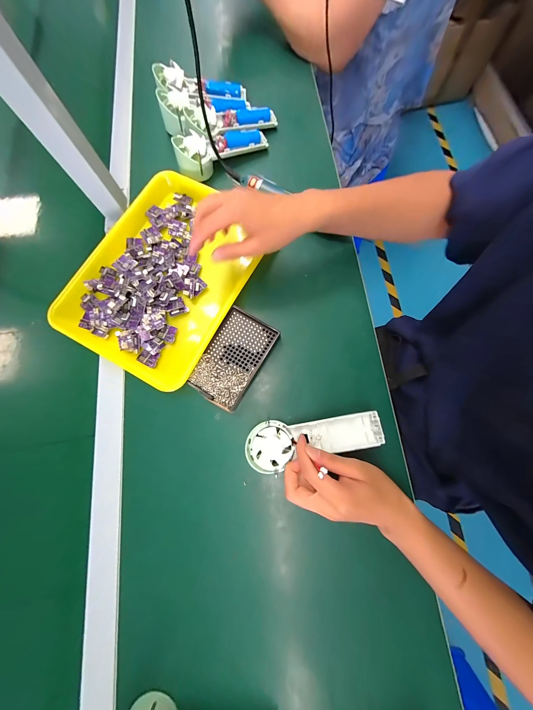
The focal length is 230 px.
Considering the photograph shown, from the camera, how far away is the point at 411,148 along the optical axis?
1.257 m

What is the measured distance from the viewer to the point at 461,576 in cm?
24.2

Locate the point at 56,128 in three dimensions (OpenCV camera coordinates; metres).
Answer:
(-0.269, -0.290, 0.294)

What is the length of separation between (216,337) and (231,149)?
0.355m

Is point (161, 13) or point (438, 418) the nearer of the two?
point (438, 418)

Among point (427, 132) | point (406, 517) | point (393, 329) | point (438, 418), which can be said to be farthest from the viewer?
point (427, 132)

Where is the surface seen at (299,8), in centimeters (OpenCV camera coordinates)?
(6.3, -67.4, 44.7)

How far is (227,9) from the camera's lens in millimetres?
500

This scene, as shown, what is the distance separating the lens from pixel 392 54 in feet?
1.745

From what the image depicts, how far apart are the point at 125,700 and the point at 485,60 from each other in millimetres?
2543

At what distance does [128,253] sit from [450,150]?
184.5 cm

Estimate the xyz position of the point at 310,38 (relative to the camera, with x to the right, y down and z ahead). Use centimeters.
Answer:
(8.9, -64.0, 46.5)

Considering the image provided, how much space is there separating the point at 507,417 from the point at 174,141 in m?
0.627

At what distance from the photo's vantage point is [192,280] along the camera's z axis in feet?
1.197

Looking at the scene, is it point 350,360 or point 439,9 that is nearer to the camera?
point 350,360

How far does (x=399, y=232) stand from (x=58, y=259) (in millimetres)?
1119

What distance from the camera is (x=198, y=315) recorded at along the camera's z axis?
378mm

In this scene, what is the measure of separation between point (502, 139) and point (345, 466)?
6.320 feet

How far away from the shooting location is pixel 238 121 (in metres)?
0.434

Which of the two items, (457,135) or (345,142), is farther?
(457,135)

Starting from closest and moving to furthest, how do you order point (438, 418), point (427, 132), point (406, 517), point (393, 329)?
point (406, 517) → point (438, 418) → point (393, 329) → point (427, 132)

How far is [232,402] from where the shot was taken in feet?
1.079

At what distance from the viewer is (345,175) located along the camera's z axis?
0.773 metres
